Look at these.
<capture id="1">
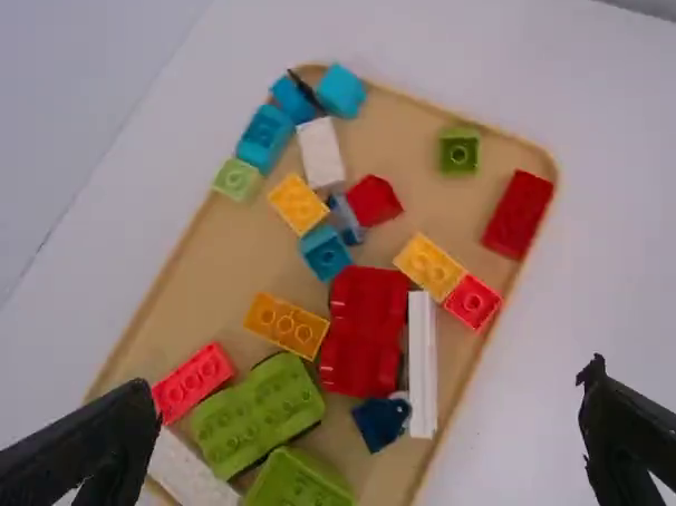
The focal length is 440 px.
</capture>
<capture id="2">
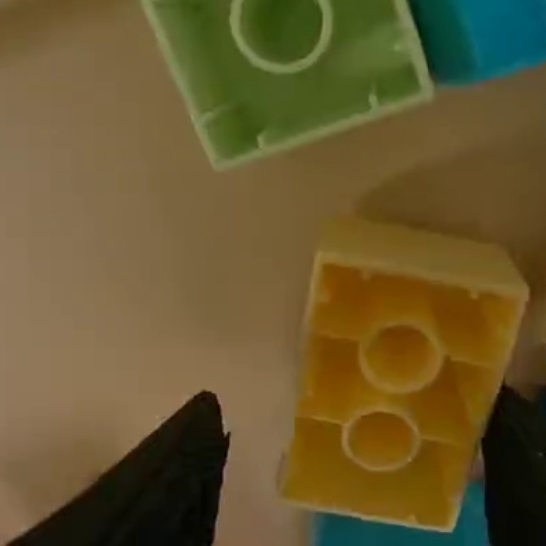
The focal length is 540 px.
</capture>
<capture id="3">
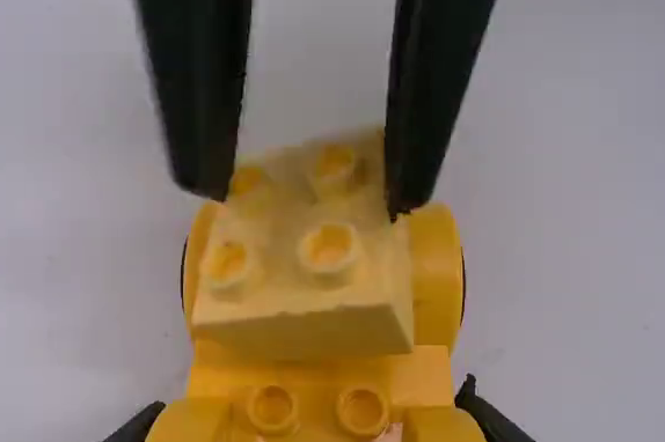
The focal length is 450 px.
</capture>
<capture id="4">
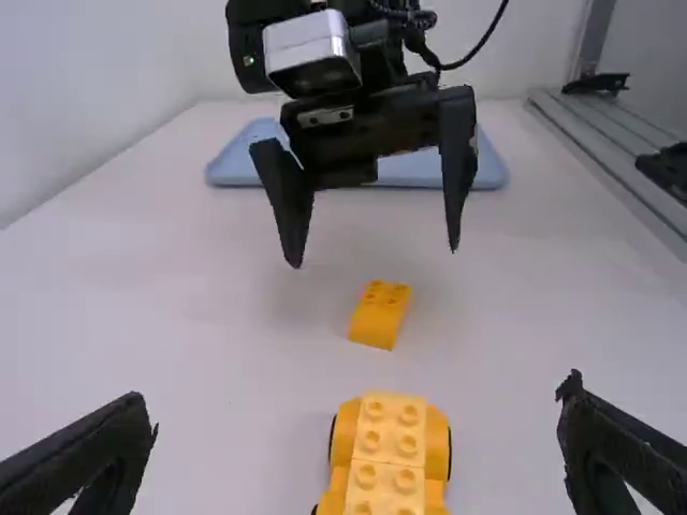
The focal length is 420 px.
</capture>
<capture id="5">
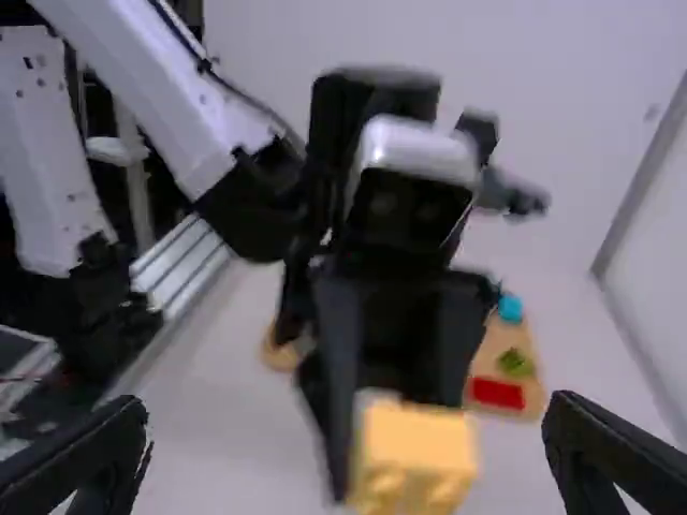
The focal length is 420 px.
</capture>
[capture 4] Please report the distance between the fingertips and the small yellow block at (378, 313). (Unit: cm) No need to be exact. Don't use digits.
Nineteen centimetres
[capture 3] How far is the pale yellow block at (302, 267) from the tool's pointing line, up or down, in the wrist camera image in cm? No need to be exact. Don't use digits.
Four centimetres up
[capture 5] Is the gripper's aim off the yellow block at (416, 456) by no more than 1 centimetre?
No
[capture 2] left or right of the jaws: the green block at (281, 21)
Left
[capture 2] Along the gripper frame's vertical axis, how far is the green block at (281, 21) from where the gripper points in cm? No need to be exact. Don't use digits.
Six centimetres up
